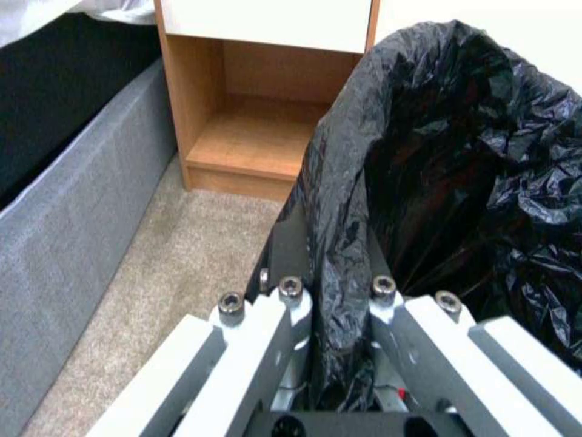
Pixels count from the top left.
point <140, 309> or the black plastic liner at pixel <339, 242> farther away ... Point <140, 309>.
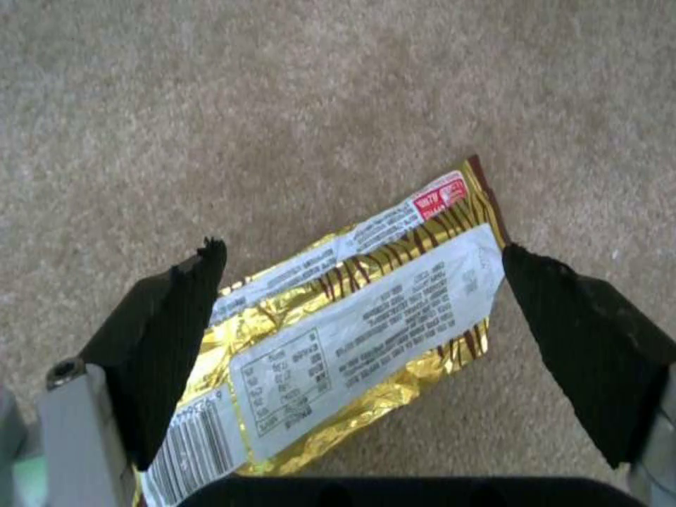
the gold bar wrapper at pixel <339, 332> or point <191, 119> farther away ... Point <191, 119>.
